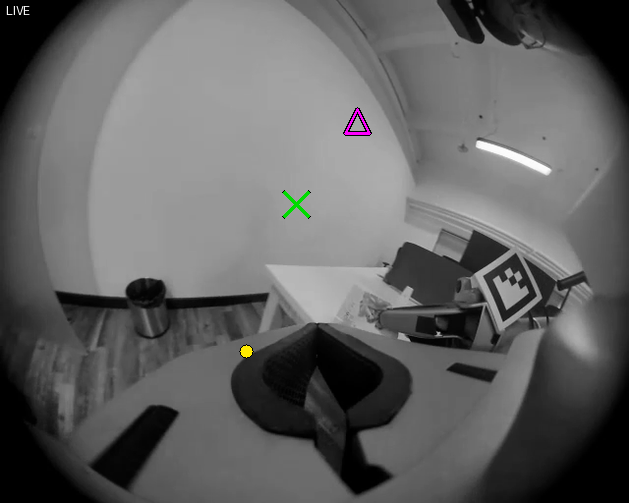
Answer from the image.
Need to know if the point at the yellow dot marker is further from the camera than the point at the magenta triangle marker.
No.
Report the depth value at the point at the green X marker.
1.20 m.
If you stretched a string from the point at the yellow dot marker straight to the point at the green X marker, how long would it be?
1.23 m.
